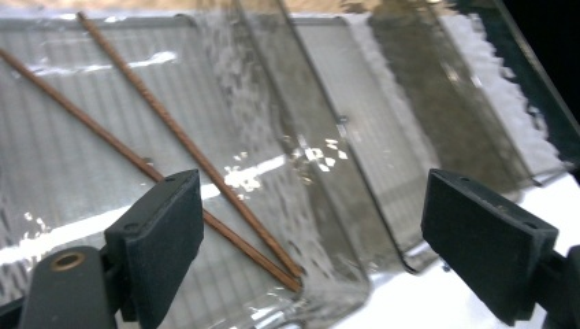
I'm trying to tell which is farther from the camera, the spot at pixel (558, 106) or the chopsticks seen at (177, 130).
Answer: the spot at pixel (558, 106)
Which is farther out, the spot at pixel (471, 300) or the spot at pixel (136, 41)?
Answer: the spot at pixel (471, 300)
How far is the chopsticks seen at (177, 130) located from the spot at pixel (56, 141)? (Unit: mm)
Answer: approximately 73 millimetres
